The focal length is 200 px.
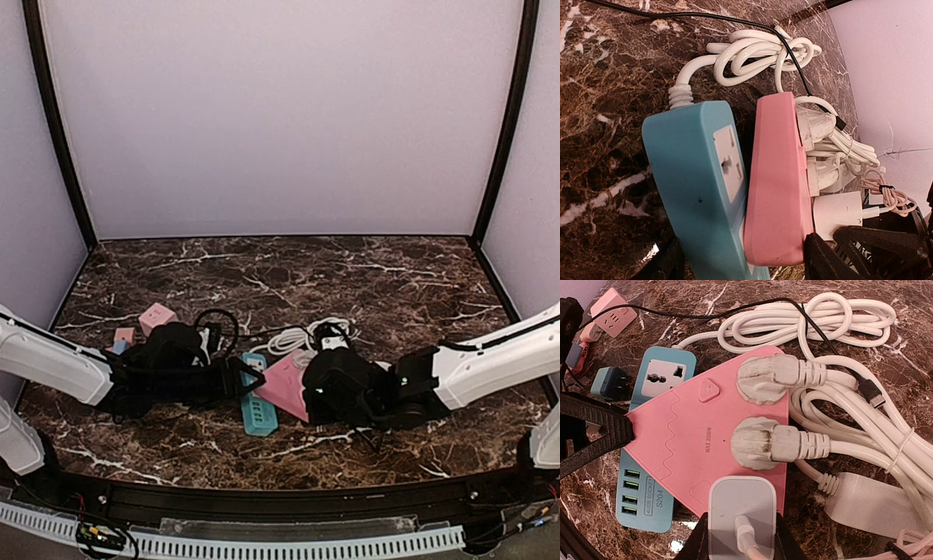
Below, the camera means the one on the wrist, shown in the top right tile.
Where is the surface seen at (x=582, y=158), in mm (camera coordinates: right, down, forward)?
(-86, 10, 85)

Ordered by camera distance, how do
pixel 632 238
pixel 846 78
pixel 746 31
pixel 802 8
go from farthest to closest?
pixel 846 78 → pixel 802 8 → pixel 746 31 → pixel 632 238

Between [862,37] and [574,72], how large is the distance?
793 mm

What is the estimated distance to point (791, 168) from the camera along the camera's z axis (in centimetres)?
11.1

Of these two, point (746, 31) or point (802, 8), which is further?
point (802, 8)

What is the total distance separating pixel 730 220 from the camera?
0.082m

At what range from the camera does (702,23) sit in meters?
0.156

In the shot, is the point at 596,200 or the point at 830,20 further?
the point at 830,20

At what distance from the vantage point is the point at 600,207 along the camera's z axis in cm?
8.8

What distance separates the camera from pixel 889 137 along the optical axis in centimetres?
55.3

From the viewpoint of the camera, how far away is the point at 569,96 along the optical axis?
0.081 meters

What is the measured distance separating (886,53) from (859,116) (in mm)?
247

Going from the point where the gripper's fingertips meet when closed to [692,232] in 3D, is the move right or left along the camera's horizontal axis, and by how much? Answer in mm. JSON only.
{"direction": "left", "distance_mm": 25}

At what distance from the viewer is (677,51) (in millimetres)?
136

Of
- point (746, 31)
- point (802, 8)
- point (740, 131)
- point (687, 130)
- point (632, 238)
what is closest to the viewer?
point (687, 130)

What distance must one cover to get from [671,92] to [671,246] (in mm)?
78

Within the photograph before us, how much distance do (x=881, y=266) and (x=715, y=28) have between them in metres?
0.267

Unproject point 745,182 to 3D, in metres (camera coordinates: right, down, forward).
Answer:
(0.002, 0.024, 0.114)

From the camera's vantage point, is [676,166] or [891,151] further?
[891,151]

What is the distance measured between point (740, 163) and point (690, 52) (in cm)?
9.8

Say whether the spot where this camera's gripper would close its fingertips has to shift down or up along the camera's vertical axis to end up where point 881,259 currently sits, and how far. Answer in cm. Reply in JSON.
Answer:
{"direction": "down", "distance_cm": 5.1}

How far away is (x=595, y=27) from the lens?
0.090m

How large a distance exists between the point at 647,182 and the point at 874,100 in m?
0.711

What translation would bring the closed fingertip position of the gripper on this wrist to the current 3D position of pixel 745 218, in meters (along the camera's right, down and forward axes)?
(0.000, -0.013, 0.008)

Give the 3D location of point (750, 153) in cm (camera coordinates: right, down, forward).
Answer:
(0.8, 1.1, 18.0)

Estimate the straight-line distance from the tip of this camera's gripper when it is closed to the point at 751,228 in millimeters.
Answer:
10

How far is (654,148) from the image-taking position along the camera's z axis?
80mm
